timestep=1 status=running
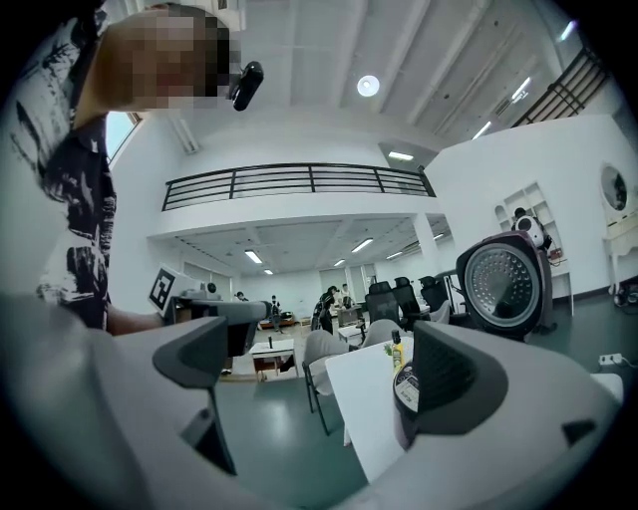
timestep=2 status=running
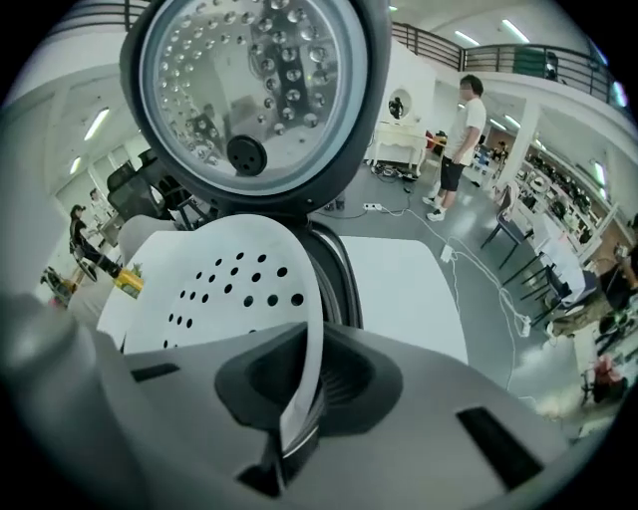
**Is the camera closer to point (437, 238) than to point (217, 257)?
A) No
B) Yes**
A

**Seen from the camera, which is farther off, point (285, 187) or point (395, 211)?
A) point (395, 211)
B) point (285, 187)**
A

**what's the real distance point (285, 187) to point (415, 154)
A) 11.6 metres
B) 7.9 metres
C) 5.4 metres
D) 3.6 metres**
D

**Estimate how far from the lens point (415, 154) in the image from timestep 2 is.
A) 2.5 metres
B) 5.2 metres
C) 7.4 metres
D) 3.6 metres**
A

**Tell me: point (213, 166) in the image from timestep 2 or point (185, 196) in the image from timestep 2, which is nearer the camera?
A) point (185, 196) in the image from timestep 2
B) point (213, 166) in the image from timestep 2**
B

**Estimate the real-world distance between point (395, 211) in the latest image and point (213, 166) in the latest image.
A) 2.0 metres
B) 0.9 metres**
A

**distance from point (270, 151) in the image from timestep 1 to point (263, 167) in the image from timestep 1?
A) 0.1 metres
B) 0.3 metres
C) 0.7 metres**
C

